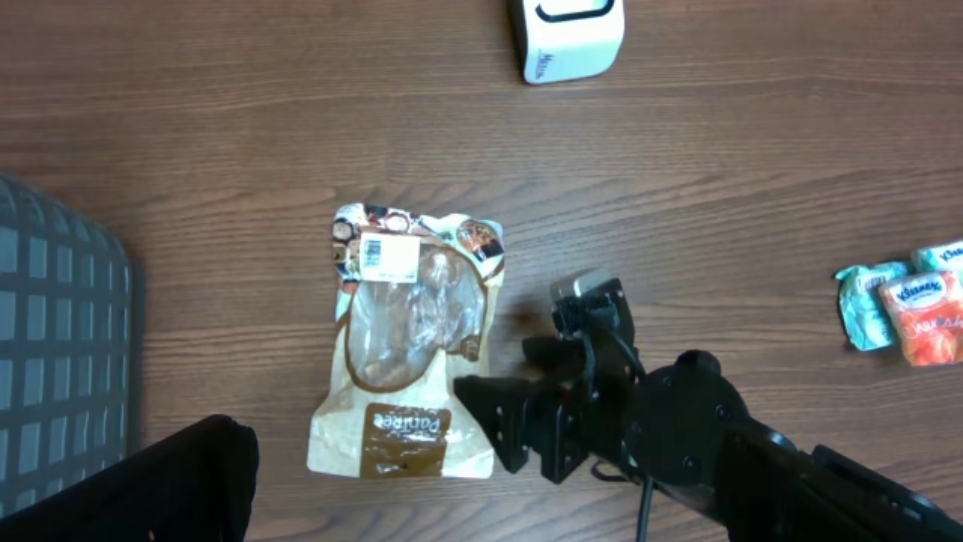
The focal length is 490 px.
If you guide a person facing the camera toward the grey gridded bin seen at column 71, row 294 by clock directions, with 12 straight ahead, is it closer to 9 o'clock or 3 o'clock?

3 o'clock

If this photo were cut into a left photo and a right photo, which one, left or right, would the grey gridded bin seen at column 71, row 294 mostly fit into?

Left

